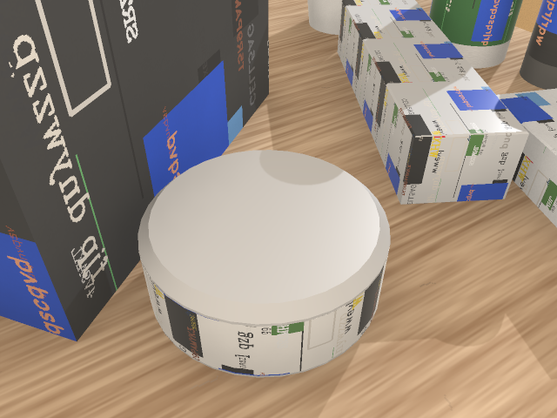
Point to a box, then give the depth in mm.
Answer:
(426, 105), 227 mm

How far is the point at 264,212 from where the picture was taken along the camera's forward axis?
0.567 ft

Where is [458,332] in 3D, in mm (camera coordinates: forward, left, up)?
(179, -63, -43)

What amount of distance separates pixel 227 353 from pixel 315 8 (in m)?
0.30

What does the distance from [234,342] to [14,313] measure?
0.272 ft

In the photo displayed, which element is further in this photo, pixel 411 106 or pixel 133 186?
pixel 411 106

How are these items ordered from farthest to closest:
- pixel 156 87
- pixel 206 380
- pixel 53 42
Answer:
pixel 156 87 → pixel 206 380 → pixel 53 42

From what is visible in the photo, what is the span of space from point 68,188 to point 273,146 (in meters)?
0.13

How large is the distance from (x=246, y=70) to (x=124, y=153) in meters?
0.11

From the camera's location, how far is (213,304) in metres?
0.14

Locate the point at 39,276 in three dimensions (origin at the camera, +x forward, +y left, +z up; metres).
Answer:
(0.155, 0.072, -0.020)

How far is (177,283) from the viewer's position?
5.90 inches

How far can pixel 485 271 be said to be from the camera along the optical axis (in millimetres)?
201

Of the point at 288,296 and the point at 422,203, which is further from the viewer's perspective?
the point at 422,203

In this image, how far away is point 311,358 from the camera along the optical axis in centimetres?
15.8

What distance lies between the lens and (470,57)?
335mm

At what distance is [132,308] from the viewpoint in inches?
7.31

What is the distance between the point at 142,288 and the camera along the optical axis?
0.19 m
